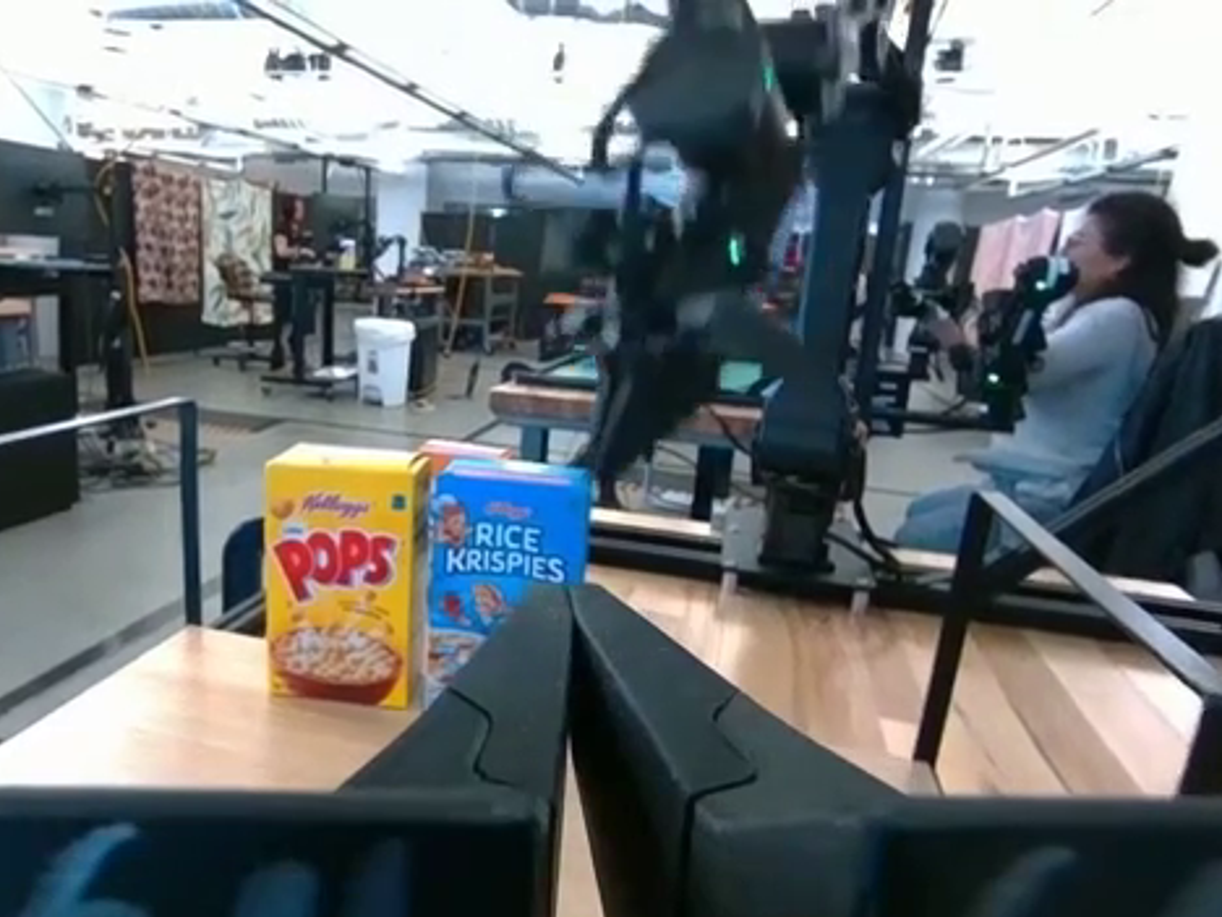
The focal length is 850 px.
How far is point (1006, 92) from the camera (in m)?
4.027
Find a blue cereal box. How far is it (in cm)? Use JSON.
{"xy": [510, 505], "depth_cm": 38.2}
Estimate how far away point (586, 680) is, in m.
0.086
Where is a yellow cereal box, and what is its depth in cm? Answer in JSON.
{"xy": [343, 492], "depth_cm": 39.1}
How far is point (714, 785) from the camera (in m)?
0.059
